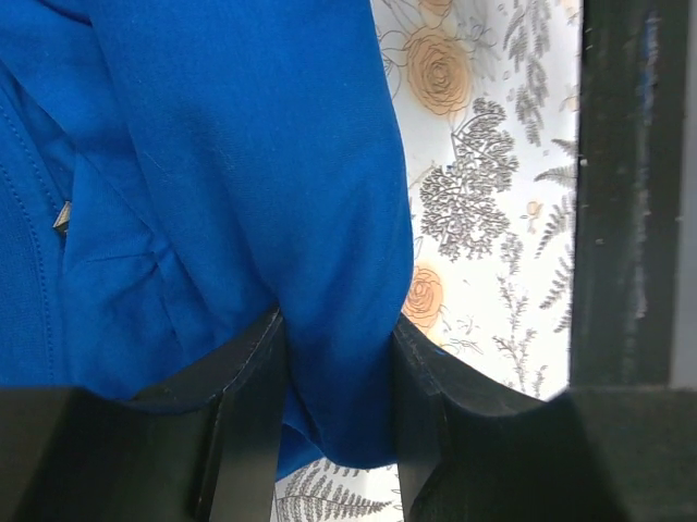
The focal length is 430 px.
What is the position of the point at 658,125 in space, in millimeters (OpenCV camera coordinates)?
(224, -98, 297)

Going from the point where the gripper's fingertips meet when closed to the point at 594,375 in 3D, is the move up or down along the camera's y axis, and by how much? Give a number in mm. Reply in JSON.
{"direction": "down", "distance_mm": 53}

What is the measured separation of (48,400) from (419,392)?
62 millimetres

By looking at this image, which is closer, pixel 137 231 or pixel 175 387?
pixel 175 387

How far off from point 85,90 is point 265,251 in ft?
0.237

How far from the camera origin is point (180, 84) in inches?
4.42

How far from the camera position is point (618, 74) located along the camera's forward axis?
276 millimetres

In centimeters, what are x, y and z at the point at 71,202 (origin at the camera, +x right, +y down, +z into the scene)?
(-8.1, -1.9, 12.7)

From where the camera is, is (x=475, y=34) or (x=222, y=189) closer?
(x=222, y=189)

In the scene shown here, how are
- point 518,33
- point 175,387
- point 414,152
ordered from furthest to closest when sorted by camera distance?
1. point 518,33
2. point 414,152
3. point 175,387

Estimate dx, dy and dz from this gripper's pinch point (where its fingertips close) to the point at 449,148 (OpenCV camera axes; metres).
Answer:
(0.054, -0.074, 0.055)

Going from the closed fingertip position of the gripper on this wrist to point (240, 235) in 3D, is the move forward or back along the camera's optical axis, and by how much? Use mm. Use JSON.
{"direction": "back", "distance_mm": 25}

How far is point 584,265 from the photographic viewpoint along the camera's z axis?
262 mm

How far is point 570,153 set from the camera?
0.820 ft

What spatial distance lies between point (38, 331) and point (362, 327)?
0.094m

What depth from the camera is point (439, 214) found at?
20.3 centimetres

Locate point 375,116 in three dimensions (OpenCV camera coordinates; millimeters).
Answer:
(10, -42, 121)

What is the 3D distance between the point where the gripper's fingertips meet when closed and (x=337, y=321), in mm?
30

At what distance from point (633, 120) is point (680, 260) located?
0.116 m

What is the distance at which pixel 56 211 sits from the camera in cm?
12.7

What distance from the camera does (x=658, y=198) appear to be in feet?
0.982

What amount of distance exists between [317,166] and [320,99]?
0.062 feet

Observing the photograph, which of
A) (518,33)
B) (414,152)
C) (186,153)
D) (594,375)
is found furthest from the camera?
(594,375)

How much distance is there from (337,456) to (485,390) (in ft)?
0.226

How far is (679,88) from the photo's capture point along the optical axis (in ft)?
1.011

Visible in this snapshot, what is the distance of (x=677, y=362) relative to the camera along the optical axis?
32.2 centimetres
